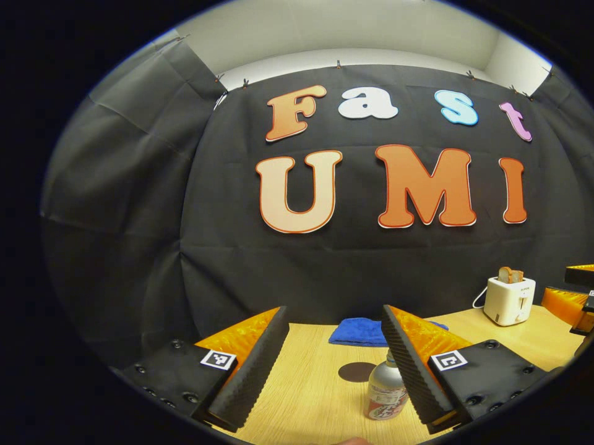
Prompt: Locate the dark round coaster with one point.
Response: (357, 371)

